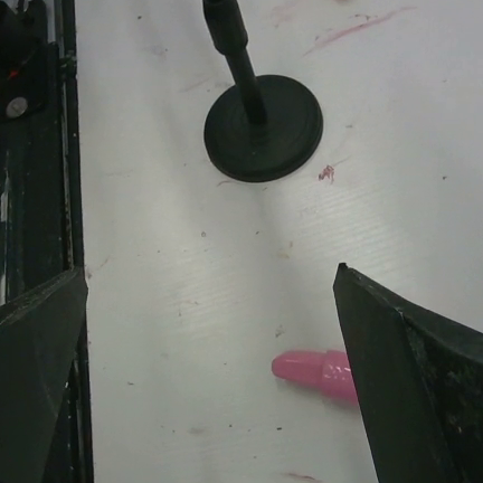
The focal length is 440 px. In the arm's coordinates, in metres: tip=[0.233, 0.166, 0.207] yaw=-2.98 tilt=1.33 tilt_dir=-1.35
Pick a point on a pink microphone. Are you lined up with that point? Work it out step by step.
Pink microphone: at (324, 371)
Spot straight below the gripper: (284, 358)
Error right in the image ≈ 0.027 m
Error up in the image ≈ -0.011 m
Image right, in the arm's axes = (cos(yaw), sin(yaw)) = (cos(-2.98), sin(-2.98)) = (-0.987, -0.161)
Image up, in the arm's axes = (-sin(yaw), cos(yaw)) = (0.161, -0.987)
Move = error right * image right + error up * image up = 0.027 * (-0.987, -0.161) + (-0.011) * (0.161, -0.987) = (-0.028, 0.007) m
New position = tip + move = (0.233, 0.166) + (-0.028, 0.007) = (0.205, 0.173) m
Length of the move = sqrt((-0.028)^2 + 0.007^2) = 0.029 m
Lined up (within 0.02 m)? 0.029 >= 0.02, so no
